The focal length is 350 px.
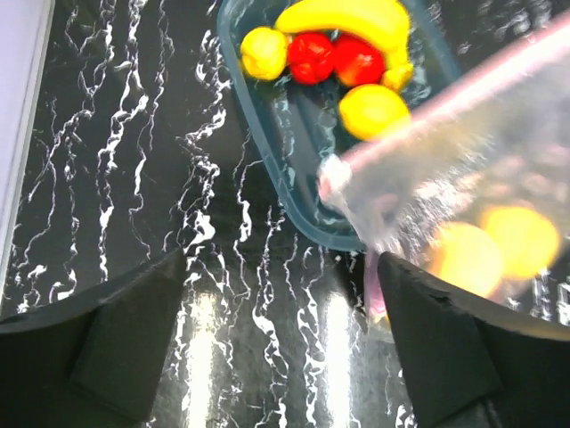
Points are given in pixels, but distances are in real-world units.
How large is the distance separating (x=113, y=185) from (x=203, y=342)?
0.756 ft

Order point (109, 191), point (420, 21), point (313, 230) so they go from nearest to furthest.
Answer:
1. point (313, 230)
2. point (109, 191)
3. point (420, 21)

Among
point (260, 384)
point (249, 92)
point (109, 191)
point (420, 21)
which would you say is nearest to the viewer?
point (260, 384)

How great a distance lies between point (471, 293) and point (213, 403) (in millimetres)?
386

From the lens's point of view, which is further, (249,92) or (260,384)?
(249,92)

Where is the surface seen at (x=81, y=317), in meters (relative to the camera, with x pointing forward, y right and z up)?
(0.076, -0.045, -0.022)

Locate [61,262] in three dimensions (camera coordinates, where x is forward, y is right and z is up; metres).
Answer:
(0.426, -0.279, -0.056)

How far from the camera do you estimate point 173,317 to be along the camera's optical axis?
13.5cm

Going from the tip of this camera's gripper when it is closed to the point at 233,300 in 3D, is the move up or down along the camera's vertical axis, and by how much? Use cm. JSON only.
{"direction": "down", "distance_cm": 8.2}

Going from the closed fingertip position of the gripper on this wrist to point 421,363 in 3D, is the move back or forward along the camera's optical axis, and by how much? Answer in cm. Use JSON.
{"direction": "back", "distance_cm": 4.5}

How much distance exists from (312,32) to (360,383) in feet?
1.406

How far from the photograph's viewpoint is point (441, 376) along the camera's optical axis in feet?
0.301

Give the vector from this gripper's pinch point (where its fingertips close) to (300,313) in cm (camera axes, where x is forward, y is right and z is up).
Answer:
(27.5, 1.9, -9.8)

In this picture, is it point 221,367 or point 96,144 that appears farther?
point 96,144

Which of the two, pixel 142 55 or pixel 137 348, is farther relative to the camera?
pixel 142 55

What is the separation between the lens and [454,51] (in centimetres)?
50.1

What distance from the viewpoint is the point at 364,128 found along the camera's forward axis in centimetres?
41.4

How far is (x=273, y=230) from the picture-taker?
0.442m

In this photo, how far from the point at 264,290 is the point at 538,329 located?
372 mm

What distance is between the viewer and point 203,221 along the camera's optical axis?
44.1cm

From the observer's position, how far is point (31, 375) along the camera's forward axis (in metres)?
0.062

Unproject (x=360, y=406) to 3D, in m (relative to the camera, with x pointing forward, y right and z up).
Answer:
(0.407, 0.087, -0.223)

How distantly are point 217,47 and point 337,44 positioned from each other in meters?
0.173

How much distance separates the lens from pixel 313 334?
421mm

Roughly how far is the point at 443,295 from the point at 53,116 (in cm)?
53.2

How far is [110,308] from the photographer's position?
0.290 feet

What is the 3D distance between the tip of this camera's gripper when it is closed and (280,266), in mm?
288
